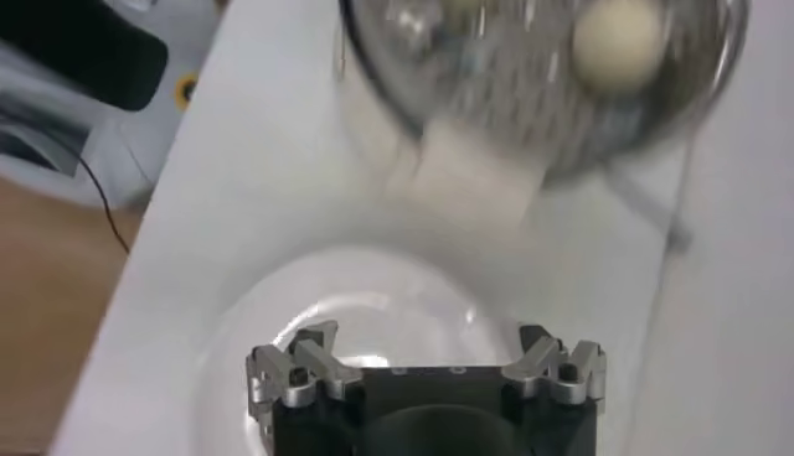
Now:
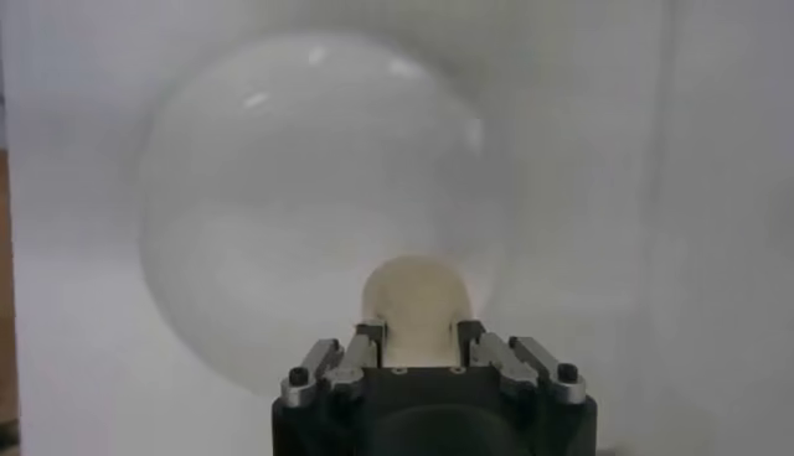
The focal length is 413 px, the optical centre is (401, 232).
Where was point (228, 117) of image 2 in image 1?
[302, 293]
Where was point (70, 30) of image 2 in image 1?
[205, 200]
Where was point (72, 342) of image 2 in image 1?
out of view
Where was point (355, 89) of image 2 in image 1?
[407, 293]
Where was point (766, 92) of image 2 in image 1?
[742, 363]
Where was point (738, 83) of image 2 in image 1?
[720, 351]
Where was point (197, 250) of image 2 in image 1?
[238, 398]
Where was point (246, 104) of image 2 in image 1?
[318, 286]
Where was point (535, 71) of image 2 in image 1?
[554, 306]
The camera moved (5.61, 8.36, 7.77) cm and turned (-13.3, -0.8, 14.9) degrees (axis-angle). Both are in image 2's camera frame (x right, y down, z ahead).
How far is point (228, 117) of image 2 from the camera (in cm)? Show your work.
Match in image 1: (302, 293)
Lens distortion: small
Corrected for the turn = (302, 293) rotated by (13.3, 0.8, -14.9) degrees = (316, 220)
Shift in y = 220 - 117 = 103 px
Pixels from centre = 220 - 232 = -12 px
Depth = (focal length × move down - pixels from centre × move ahead) / shift = (413 × 8.36 - (-12) × 7.77) / 103 = (3452.68 - (-93.24)) / 103 = 3545.92 / 103 = 34.4 cm
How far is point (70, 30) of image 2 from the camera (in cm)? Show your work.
Match in image 1: (205, 200)
Lens distortion: small
Corrected for the turn = (205, 200) rotated by (13.3, 0.8, -14.9) degrees = (192, 155)
Shift in y = 155 - 30 = 125 px
Pixels from centre = 155 - 232 = -77 px
Depth = (focal length × move down - pixels from centre × move ahead) / shift = (413 × 8.36 - (-77) × 7.77) / 125 = (3452.68 - (-598.29)) / 125 = 4050.97 / 125 = 32.4 cm
